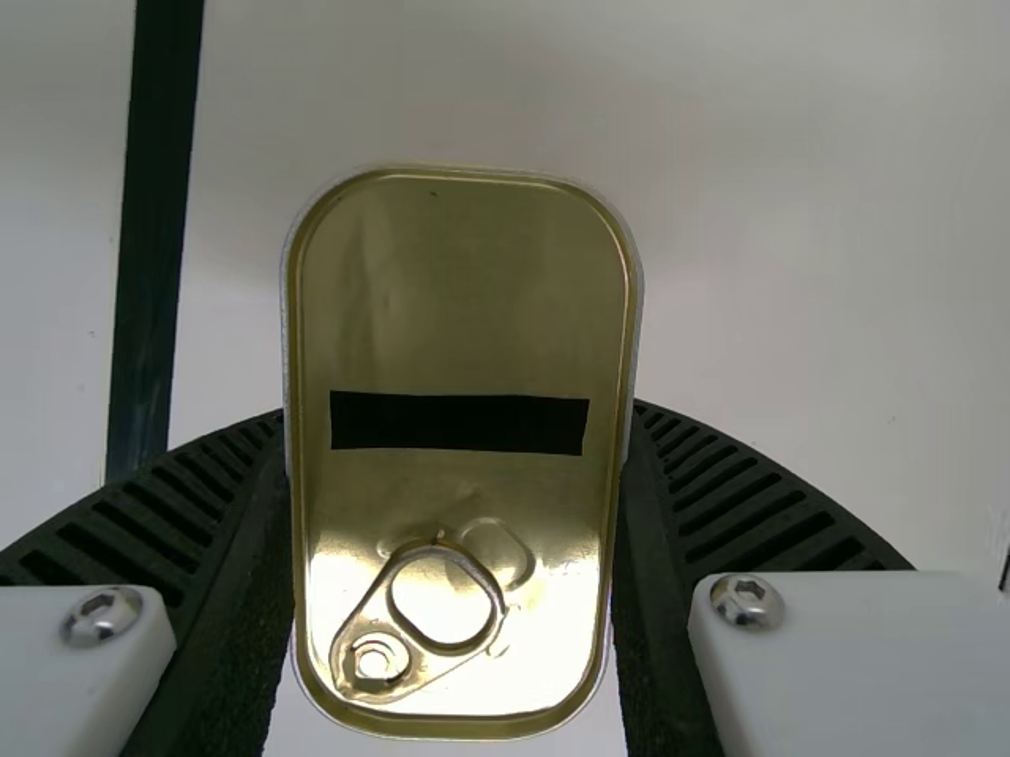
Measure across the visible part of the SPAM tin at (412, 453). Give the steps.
True size ≈ 5.3 cm
Edges: (285, 449), (623, 460)
Apparent size = √((623 − 285)² + (460 − 449)²) = 338 px
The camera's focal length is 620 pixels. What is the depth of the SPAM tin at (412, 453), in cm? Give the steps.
Depth = focal length × true size ÷ apparent size = 620 × 5.3 ÷ 338 = 9.7 cm
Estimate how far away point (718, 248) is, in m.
0.201
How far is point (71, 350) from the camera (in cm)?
18.7
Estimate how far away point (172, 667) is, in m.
0.064
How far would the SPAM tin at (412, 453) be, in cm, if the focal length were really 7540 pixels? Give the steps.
Depth = focal length × true size ÷ apparent size = 7540 × 5.3 ÷ 338 = 118.2 cm
